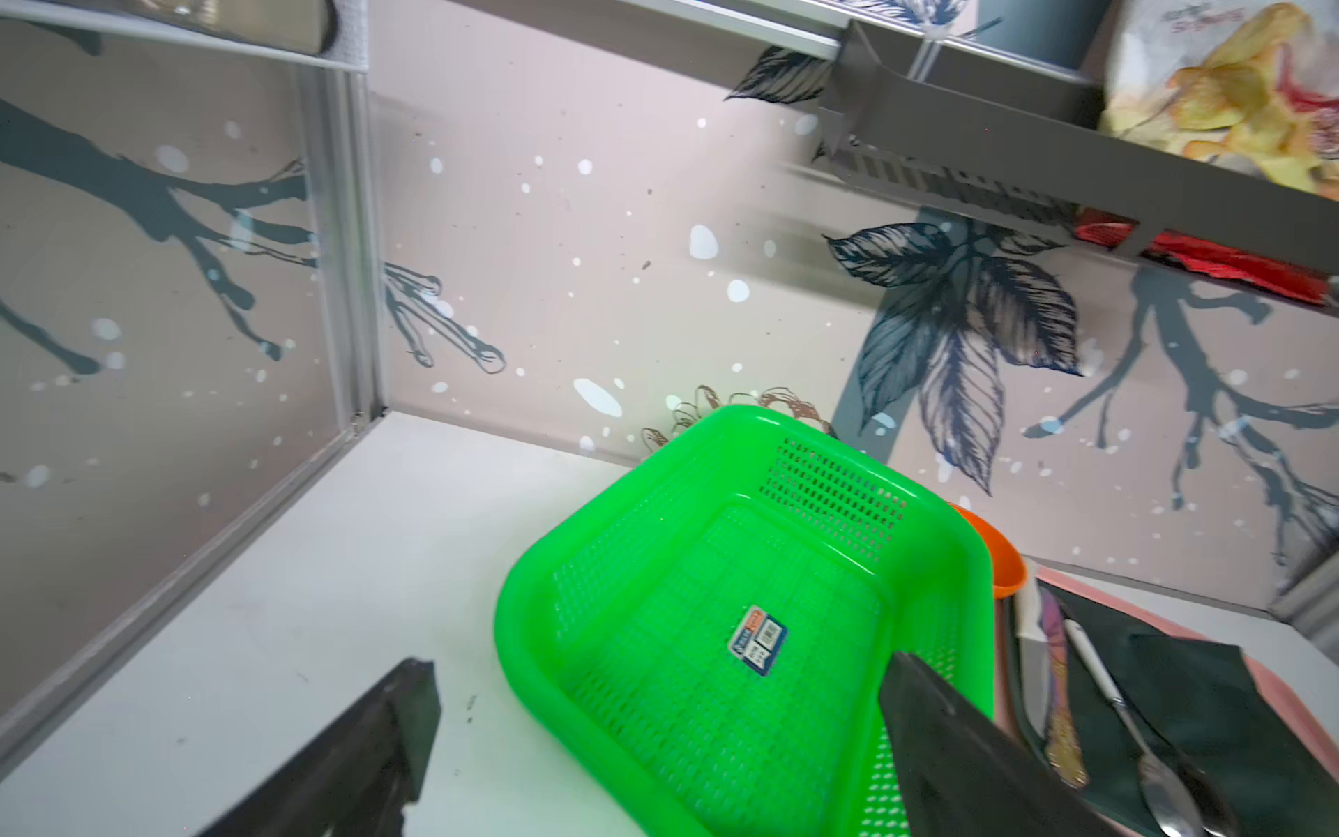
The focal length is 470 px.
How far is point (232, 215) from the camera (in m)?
0.366
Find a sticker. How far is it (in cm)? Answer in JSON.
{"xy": [760, 635], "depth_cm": 38.9}
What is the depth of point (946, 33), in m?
0.397
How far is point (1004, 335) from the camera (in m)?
0.515
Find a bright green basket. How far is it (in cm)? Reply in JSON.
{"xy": [760, 515], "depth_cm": 50.9}
